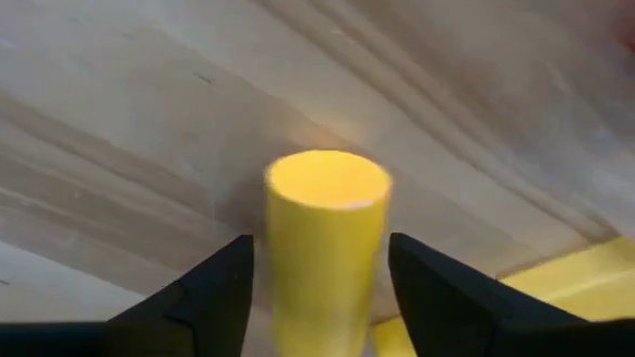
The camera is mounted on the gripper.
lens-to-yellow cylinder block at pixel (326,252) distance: 88 millimeters.
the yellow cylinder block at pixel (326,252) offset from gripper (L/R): 2 millimeters to the left.
